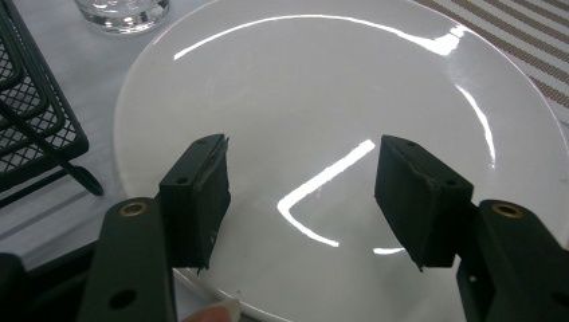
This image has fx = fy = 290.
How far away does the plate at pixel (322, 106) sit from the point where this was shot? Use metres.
0.159
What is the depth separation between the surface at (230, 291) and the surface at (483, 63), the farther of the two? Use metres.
0.076
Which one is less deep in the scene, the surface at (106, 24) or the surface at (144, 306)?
surface at (144, 306)
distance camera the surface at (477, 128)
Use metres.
0.152
